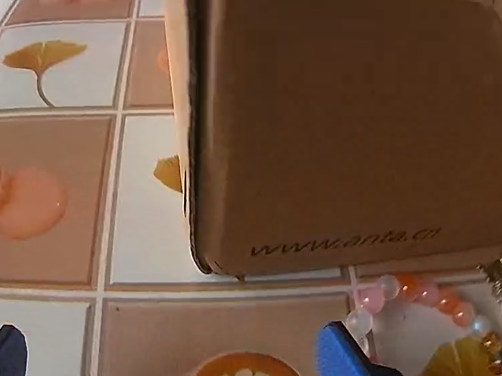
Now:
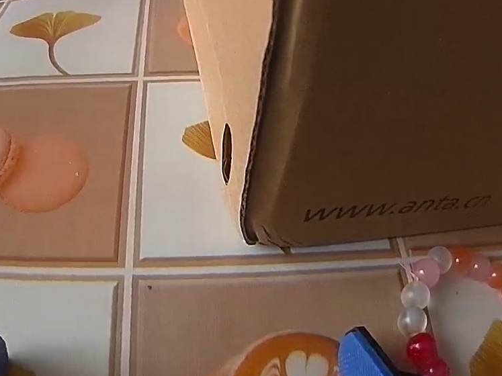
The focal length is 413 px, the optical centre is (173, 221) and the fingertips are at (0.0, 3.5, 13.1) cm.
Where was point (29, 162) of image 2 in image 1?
[17, 191]
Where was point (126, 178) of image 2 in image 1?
[101, 208]
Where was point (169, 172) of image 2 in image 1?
[140, 203]
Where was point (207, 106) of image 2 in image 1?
[178, 141]
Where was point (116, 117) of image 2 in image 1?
[95, 150]
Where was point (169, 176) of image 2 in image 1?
[139, 207]
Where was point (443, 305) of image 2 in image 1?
[389, 329]
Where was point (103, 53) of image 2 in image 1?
[87, 85]
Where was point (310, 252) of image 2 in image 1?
[262, 280]
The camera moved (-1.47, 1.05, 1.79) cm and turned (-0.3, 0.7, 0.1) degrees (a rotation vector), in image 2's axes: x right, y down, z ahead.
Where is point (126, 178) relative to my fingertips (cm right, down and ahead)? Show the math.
In image 1: (101, 208)
Lens distortion: small
Corrected for the turn = (101, 208) rotated by (0.3, -0.7, -0.1) degrees = (96, 206)
Shift in x = 96 - 126 = -30 px
Pixels from centre = 96 - 173 = -77 px
Depth = (focal length * move right - pixels from centre * move ahead) / shift = (413 * (-1.47) - (-77) * 1.79) / (-30) = (-607.11 - (-137.83)) / (-30) = -469.28 / (-30) = 15.6 cm
Right of the camera = (x - centre x) * depth / focal length = (126 - 173) * 15.6 / 413 = -1.8 cm
Down from the camera = (y - centre y) * depth / focal length = (178 - 221) * 15.6 / 413 = -1.6 cm
From the fingertips = (right, down, depth) - fingertips = (-1.8, -1.6, 15.6) - (0.0, 3.5, 13.1) = (-1.8, -5.1, 2.5) cm
Is that point where the fingertips would close? no
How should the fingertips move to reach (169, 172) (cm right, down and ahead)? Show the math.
In image 1: (140, 203)
Lens distortion: small
Corrected for the turn = (140, 203) rotated by (0.3, -0.7, -0.1) degrees = (135, 201)
Shift in x = 135 - 169 = -34 px
Pixels from centre = 135 - 173 = -38 px
Depth = (focal length * move right - pixels from centre * move ahead) / shift = (413 * (-1.47) - (-38) * 1.79) / (-34) = (-607.11 - (-68.02)) / (-34) = -539.09 / (-34) = 15.9 cm
Right of the camera = (x - centre x) * depth / focal length = (169 - 173) * 15.9 / 413 = -0.2 cm
Down from the camera = (y - centre y) * depth / focal length = (172 - 221) * 15.9 / 413 = -1.9 cm
From the fingertips = (right, down, depth) - fingertips = (-0.2, -1.9, 15.9) - (0.0, 3.5, 13.1) = (-0.2, -5.4, 2.8) cm
Is that point where the fingertips would close? no
